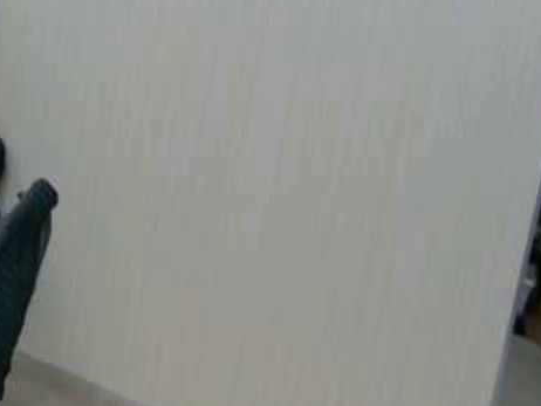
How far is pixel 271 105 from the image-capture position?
1.30 meters

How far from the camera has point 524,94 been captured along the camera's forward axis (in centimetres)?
124.3

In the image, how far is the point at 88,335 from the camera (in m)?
1.37

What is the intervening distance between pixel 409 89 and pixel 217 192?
458mm

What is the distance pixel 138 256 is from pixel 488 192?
2.604ft

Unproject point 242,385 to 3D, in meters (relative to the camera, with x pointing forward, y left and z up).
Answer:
(1.333, 0.064, -0.320)

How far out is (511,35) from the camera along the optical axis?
124.0cm

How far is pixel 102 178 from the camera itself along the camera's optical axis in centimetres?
134.6

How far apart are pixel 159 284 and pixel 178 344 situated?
114 millimetres

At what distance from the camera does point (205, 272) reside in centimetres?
133.1

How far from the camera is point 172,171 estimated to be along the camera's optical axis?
132.8 centimetres

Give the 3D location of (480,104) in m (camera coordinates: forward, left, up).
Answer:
(1.253, -0.451, 0.157)

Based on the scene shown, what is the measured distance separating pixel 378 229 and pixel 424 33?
33.4cm

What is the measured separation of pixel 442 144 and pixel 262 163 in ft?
1.29

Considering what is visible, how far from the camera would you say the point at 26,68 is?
4.437ft

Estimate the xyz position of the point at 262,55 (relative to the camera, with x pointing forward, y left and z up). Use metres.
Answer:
(1.297, 0.017, 0.245)

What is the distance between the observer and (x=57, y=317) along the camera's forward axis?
1.38m

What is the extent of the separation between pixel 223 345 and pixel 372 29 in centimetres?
63.1
